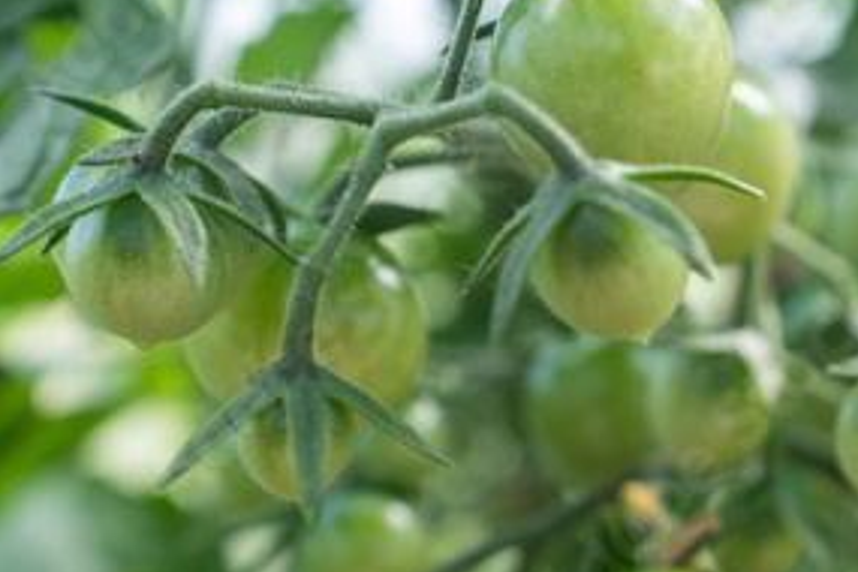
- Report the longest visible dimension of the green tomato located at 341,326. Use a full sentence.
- Lengthwise, the green tomato located at 341,326 comes in at around 2.6 centimetres.
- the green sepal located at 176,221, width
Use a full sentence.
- Side to side, the width of the green sepal located at 176,221 is about 0.3 centimetres.
